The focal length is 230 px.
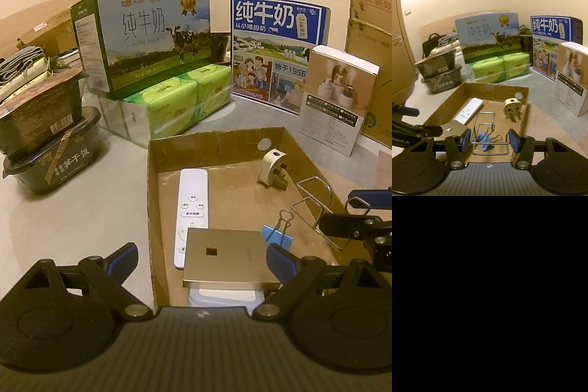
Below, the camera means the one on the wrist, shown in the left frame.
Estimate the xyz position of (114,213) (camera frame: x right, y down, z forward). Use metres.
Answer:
(-0.118, 0.026, 0.309)

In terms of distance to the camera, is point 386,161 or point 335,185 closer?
point 335,185

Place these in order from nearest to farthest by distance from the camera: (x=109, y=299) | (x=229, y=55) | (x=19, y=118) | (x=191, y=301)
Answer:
(x=109, y=299) → (x=191, y=301) → (x=19, y=118) → (x=229, y=55)

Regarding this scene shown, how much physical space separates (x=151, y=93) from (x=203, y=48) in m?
0.197

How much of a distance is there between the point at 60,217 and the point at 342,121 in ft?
1.699

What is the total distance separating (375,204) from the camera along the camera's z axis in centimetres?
16.1

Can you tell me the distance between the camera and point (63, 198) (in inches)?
13.20

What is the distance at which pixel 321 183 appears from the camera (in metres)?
0.254

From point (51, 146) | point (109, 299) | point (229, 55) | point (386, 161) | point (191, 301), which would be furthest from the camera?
point (229, 55)

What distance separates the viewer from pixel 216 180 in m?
0.339

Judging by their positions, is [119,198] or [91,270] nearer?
[91,270]

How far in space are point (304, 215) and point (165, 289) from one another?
20.5 centimetres

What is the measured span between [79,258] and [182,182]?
0.175 m

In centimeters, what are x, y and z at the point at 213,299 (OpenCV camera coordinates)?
(1.4, 8.5, 17.1)

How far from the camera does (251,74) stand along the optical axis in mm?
489

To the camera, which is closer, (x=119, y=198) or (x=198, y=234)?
(x=198, y=234)

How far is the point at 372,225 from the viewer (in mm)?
112

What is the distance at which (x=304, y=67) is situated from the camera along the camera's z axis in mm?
391

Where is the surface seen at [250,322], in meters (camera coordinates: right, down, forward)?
(0.015, 0.036, 0.055)

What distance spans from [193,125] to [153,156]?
170mm

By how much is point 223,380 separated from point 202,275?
15.3cm

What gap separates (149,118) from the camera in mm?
350

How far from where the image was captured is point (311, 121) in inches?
15.49
